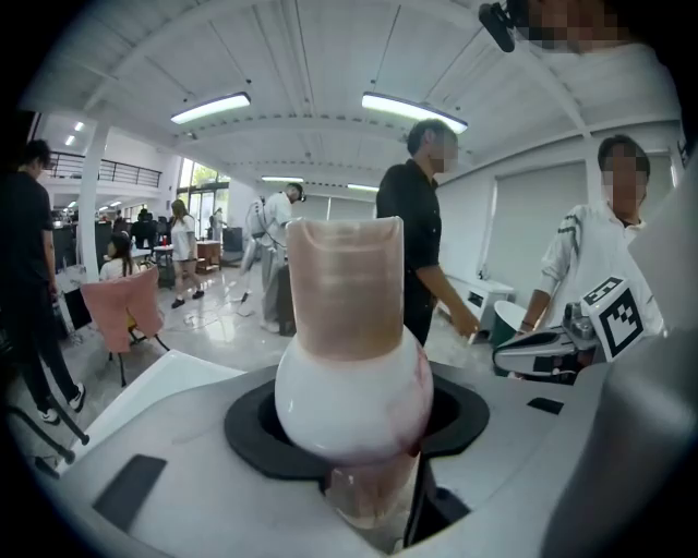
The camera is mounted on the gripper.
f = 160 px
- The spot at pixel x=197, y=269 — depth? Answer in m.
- 2.81 m, roughly.
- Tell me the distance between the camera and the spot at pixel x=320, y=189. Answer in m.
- Estimated at 4.72 m.
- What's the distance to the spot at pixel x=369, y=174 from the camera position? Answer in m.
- Close to 3.60 m.
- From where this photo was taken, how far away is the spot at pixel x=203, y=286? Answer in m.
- The camera is 2.35 m from the spot at pixel x=203, y=286.
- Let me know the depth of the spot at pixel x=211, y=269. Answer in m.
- Somewhere near 3.08 m.
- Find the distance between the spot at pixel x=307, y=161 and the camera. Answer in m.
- It's about 3.16 m away.
